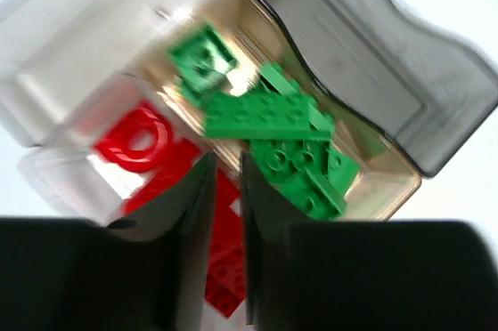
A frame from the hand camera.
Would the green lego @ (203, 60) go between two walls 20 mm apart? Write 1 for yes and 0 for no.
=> 0
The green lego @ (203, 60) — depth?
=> ~21.0 cm.
